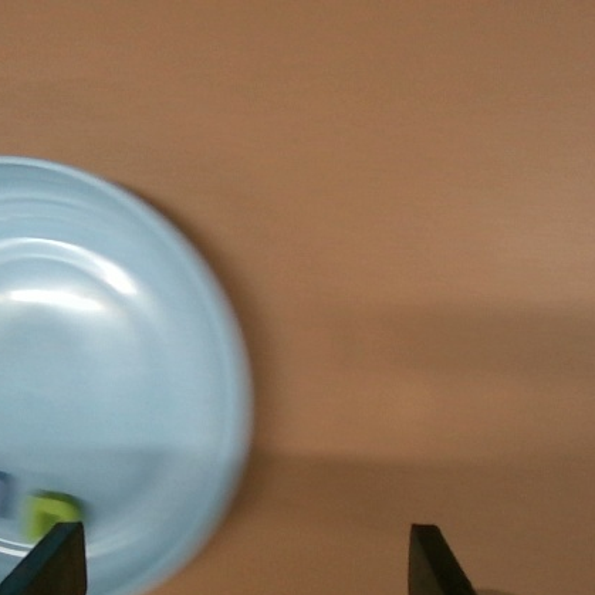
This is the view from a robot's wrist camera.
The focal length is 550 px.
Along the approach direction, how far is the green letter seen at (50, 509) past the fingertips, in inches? 3.4 in
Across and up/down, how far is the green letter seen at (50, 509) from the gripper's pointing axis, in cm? 9.7 cm to the left / 2.1 cm down
